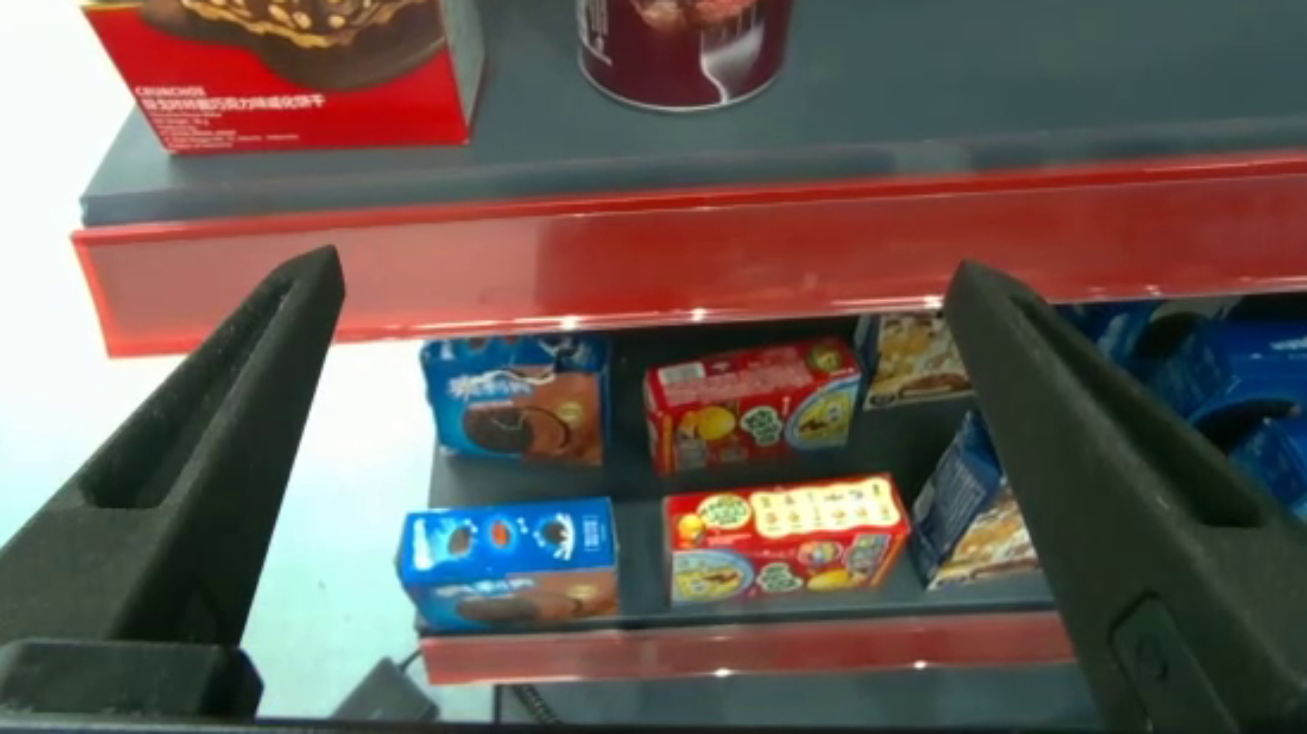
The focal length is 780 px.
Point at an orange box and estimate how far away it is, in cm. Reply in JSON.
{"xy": [775, 540], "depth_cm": 46.0}
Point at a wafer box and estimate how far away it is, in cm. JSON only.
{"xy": [279, 5], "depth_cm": 18.6}
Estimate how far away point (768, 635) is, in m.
0.509
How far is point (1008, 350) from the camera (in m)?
0.108
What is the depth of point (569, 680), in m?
0.538
